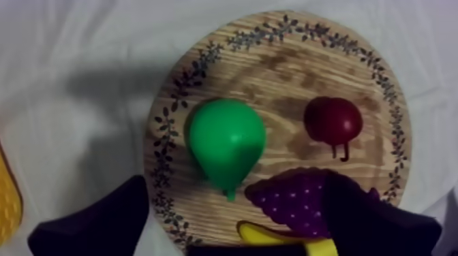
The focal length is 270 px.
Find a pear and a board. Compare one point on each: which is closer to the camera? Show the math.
Pear: pixel (226, 144), depth ≈ 21.6 cm
Board: pixel (272, 62), depth ≈ 27.0 cm
Depths: 21.6 < 27.0
Closer: pear
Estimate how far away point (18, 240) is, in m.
0.253
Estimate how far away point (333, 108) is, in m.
0.243
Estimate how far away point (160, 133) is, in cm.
25.8
